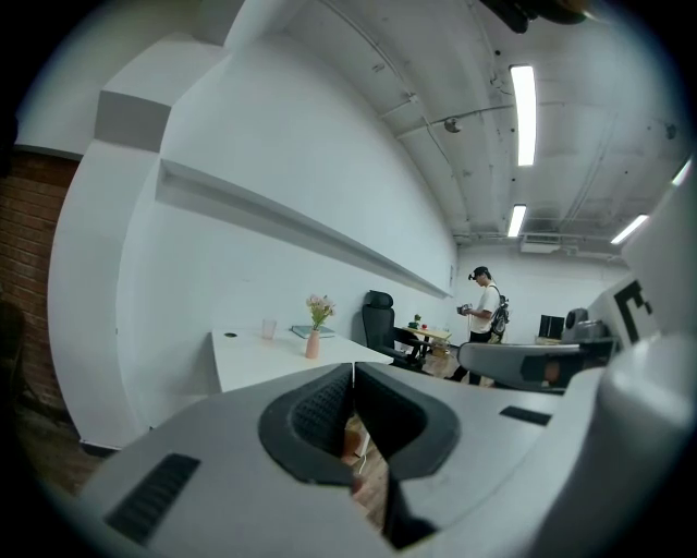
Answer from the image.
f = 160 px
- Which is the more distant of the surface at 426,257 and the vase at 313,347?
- That's the surface at 426,257.
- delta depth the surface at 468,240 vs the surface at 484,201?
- Something like 1.47 m.
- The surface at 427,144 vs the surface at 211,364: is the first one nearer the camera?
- no
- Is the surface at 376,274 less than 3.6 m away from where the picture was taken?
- yes
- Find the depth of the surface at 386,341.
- 1.60 m from the camera.
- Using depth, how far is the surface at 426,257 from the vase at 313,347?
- Roughly 2.34 m in a straight line.
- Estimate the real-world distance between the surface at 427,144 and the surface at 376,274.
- Approximately 1.98 m.
